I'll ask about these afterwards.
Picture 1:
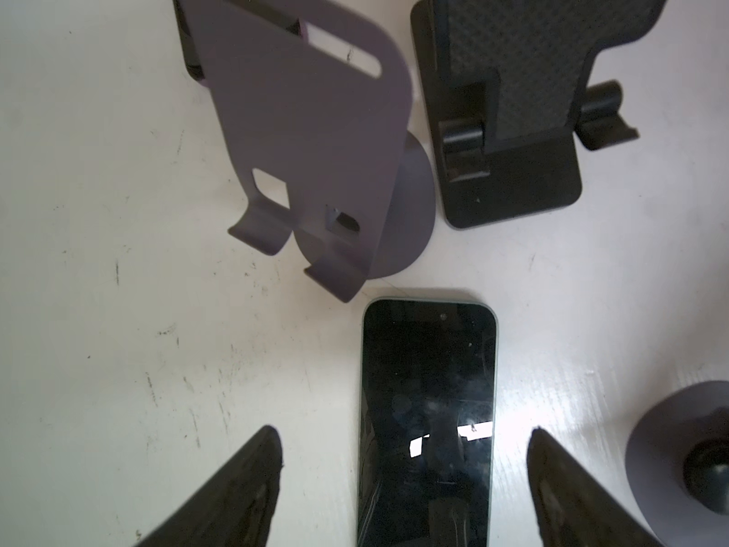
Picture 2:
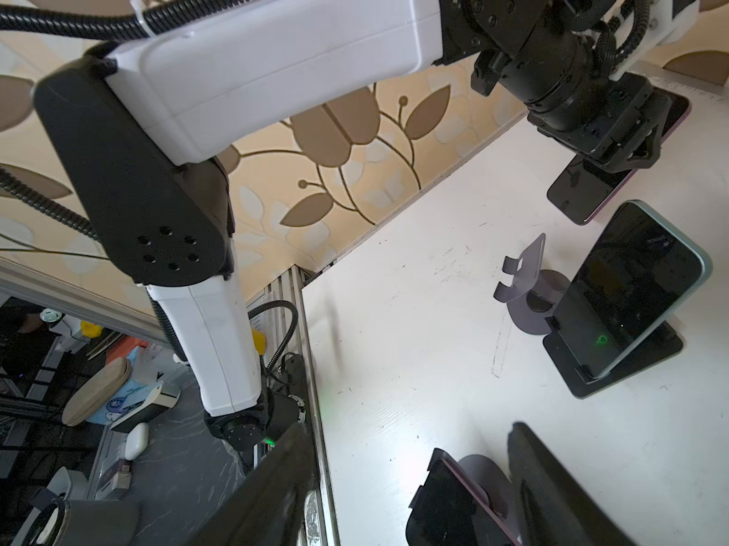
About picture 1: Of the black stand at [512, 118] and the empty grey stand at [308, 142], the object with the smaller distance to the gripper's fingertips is the empty grey stand.
